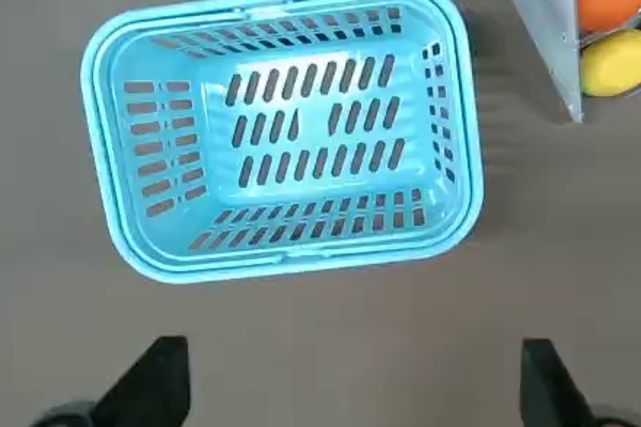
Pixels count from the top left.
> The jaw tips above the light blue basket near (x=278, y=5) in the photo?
No.
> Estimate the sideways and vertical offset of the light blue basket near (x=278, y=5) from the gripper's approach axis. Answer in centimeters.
Shift 8.6cm left and 14.0cm up.
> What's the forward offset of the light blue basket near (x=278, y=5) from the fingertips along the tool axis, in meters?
That'd be 0.320m.
